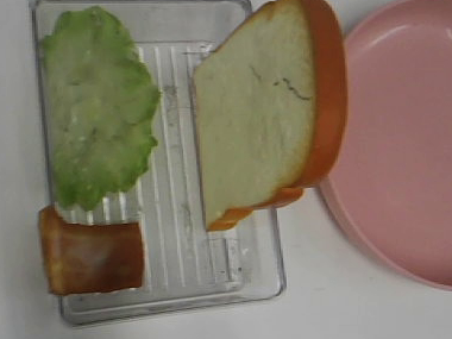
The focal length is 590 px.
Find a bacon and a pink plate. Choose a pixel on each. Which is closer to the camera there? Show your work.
Bacon: pixel (88, 258), depth: about 36.2 cm
Pink plate: pixel (432, 187), depth: about 42.5 cm
Compare the depths: 36.2 < 42.5
Closer: bacon
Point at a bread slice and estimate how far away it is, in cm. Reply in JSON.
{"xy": [270, 89], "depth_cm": 29.8}
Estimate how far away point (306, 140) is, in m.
0.272
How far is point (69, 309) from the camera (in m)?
0.362
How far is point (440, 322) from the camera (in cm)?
42.1
